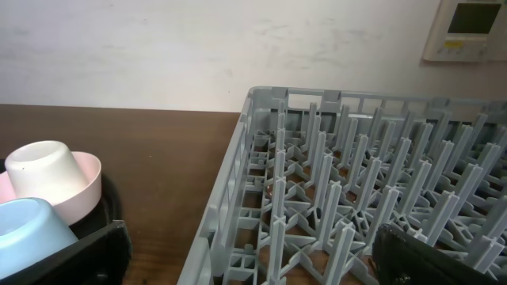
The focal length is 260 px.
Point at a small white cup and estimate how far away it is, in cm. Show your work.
Pixel: (46, 175)
Edges: (30, 144), (58, 202)
Size in pixels = √((58 − 30)² + (202 − 144)²) = 64 px
True size ≈ 7.5 cm
Distance = focal length × true size ÷ size in pixels = 260 × 7.5 ÷ 64 = 30.5 cm
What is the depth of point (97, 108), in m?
0.628
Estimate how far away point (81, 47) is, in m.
0.568
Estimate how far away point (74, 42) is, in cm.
56.3
